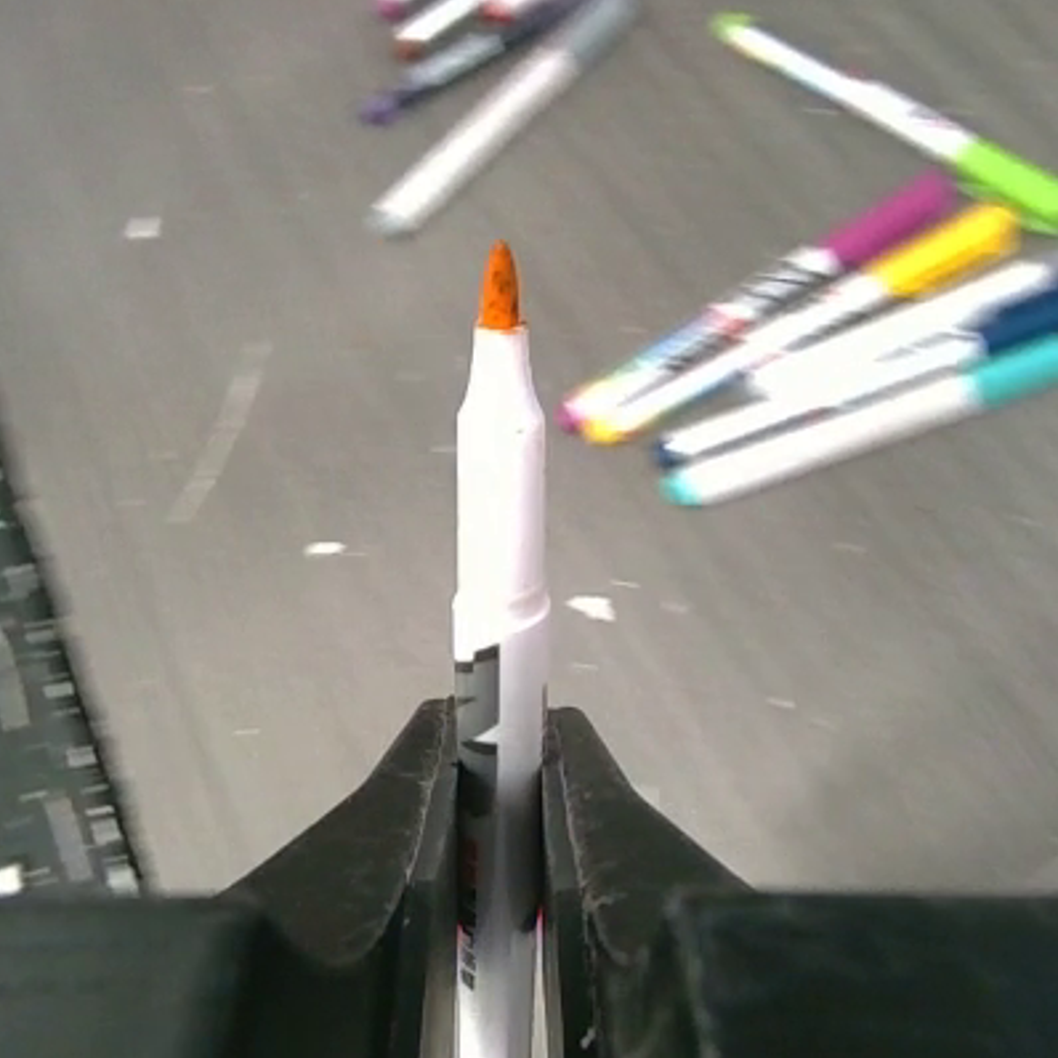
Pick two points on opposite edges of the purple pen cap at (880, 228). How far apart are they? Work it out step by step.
True size ≈ 4.1 cm
Endpoints: (835, 257), (952, 183)
Size in the image = √((952 − 835)² + (257 − 183)²) = 138 px
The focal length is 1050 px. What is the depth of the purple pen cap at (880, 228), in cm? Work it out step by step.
Distance from the camera = focal length × true size / size in the image = 1050 × 4.1 / 138 = 31.2 cm
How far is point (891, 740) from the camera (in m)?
0.298
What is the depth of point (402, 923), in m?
0.073
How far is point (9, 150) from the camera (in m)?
0.511
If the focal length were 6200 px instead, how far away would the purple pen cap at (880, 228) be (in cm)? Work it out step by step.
Distance from the camera = focal length × true size / size in the image = 6200 × 4.1 / 138 = 184.2 cm
